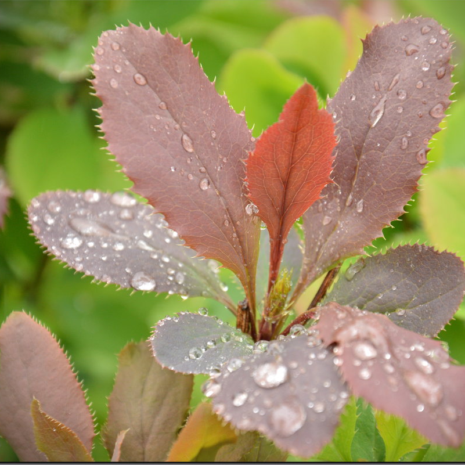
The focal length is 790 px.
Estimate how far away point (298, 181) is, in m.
0.087
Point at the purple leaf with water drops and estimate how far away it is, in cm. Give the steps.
Position in the image: (177, 143)
Endpoints: (117, 28), (255, 302)
Span in pixels = √((255 - 117)² + (302 - 28)²) = 307 px
Actual span ≈ 3.4 cm
Distance from the camera = focal length × actual span / span in pixels = 790 × 3.4 / 307 = 8.7 cm
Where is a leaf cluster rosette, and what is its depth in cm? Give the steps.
Position in the image: (276, 192)
Endpoints: (99, 39), (464, 432)
Span in pixels = √((464 - 99)² + (432 - 39)²) = 536 px
Actual span ≈ 6.0 cm
Distance from the camera = focal length × actual span / span in pixels = 790 × 6.0 / 536 = 8.8 cm
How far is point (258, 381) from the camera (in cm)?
7.9
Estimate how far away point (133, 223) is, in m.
0.099
